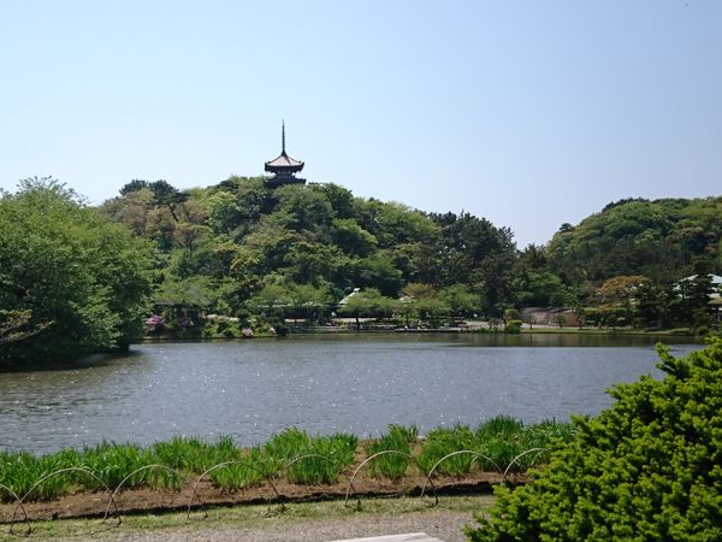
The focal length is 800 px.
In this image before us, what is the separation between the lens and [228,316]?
58.4 meters

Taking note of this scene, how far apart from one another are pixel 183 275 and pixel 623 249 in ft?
122

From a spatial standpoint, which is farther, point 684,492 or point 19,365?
point 19,365

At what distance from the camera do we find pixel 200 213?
257 feet

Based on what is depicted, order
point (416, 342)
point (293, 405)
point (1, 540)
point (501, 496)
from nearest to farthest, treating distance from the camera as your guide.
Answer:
point (501, 496) < point (1, 540) < point (293, 405) < point (416, 342)

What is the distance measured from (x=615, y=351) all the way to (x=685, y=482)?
125 feet

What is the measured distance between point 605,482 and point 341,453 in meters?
5.88

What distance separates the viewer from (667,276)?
5658 cm

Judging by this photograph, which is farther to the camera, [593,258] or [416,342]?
[593,258]

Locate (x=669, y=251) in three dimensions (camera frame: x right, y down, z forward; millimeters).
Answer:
(25830, -1665, 69131)

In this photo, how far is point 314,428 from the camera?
17.2m

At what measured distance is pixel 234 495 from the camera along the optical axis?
29.6ft

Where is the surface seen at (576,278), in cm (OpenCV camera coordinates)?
(1778, 65, 6759)

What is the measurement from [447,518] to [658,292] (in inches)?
1859

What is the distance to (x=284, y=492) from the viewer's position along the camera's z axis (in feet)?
30.0

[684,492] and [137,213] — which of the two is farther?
[137,213]

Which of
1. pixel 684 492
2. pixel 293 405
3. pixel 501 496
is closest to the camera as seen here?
pixel 684 492

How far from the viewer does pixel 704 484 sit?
399 centimetres

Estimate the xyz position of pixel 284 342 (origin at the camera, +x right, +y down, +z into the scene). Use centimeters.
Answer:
(-486, 455, 5093)

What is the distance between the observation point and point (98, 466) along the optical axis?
9.30 metres

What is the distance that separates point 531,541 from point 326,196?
74.7m

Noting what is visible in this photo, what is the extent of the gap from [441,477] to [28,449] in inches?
339

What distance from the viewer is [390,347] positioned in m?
45.6
